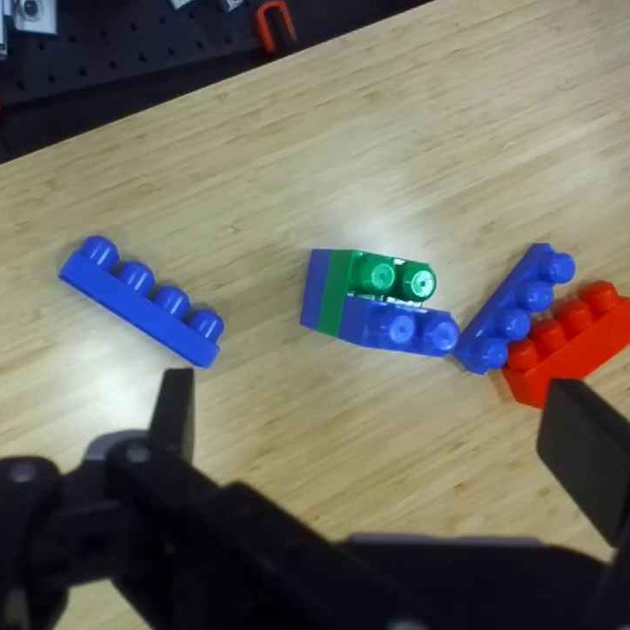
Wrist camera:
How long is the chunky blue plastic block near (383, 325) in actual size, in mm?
79

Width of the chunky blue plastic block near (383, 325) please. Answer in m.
0.031

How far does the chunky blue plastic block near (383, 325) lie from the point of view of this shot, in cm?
41.6

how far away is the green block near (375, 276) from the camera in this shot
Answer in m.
0.440

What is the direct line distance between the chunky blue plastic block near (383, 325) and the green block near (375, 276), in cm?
4.1

